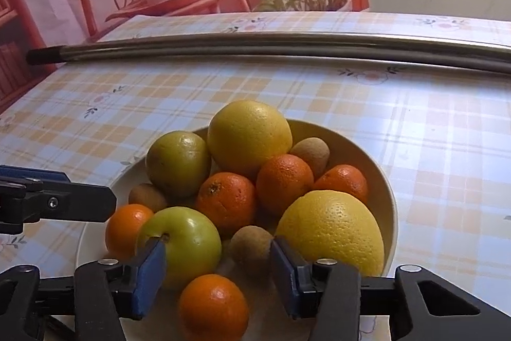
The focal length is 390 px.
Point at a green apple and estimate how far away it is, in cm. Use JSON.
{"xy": [190, 239], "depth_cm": 19.8}
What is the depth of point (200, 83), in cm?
42.7
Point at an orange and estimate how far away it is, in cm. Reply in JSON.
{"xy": [214, 311], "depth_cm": 16.2}
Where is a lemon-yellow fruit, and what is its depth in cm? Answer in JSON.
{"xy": [325, 222], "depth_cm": 16.5}
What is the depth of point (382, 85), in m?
0.334
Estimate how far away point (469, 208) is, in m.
0.207
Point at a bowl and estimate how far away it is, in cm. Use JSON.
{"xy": [271, 329], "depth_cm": 18.0}
